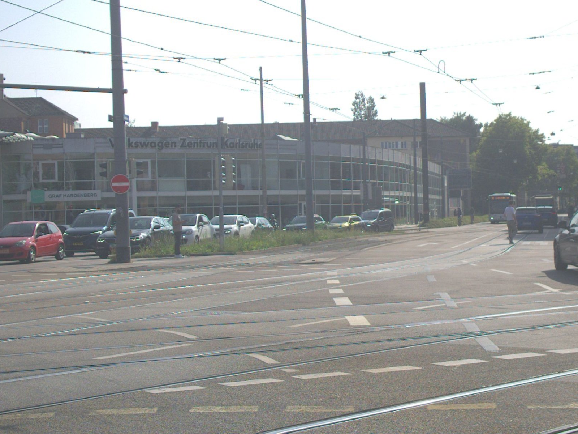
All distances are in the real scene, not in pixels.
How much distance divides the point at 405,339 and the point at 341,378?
3.15m

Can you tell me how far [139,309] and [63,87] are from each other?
66.8 feet

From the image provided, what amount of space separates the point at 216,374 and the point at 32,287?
1654 cm

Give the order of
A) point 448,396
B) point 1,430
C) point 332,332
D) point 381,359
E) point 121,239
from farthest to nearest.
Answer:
point 121,239 > point 332,332 > point 381,359 > point 448,396 > point 1,430

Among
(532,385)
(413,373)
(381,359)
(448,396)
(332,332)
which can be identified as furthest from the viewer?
(332,332)

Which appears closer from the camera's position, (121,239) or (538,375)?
(538,375)

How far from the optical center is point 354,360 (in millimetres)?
12189

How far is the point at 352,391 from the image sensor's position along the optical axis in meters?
10.0

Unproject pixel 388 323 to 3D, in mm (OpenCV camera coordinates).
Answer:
(1281, 1362, 15885)

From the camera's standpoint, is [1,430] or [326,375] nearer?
[1,430]

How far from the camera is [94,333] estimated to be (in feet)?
51.5

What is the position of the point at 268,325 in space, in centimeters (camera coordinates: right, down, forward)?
(-27, 140, 1617)

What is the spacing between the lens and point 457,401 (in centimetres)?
943

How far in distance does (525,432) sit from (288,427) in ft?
5.13

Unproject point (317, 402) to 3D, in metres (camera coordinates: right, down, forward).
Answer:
(0.22, 1.39, 9.38)

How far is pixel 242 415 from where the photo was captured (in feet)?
29.4

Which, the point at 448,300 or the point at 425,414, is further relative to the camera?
the point at 448,300

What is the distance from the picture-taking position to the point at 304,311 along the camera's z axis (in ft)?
60.5

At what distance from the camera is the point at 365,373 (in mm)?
11061

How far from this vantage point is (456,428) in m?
8.23

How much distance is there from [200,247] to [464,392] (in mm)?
34954

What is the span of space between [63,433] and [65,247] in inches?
1446

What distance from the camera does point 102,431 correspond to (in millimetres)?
8362
